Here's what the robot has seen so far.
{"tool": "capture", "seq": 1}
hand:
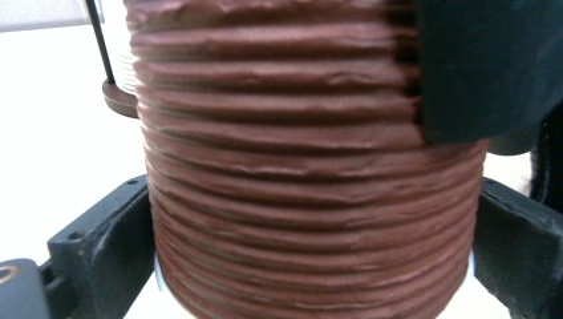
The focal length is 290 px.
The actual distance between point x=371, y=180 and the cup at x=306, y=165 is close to 1.1 centimeters.
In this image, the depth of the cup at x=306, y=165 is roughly 4.6 centimeters.
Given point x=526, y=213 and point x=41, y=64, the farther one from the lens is point x=41, y=64.
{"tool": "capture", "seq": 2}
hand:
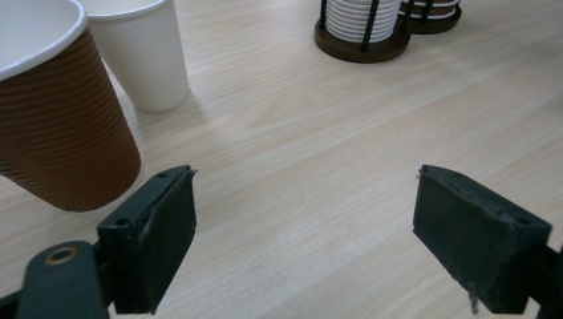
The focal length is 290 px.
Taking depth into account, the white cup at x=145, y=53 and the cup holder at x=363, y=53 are 20.4 centimeters apart.
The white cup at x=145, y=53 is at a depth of 21.0 centimeters.
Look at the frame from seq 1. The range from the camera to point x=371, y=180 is 4.6 centimeters.
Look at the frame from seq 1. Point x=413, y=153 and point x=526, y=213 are 3.8 centimeters apart.
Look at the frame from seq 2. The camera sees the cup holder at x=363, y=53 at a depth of 29.3 centimeters.
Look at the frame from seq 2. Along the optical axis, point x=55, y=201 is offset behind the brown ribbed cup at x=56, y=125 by 3.8 centimeters.
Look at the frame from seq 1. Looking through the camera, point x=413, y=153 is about 4.7 centimeters away.
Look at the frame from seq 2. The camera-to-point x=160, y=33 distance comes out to 20.8 centimeters.
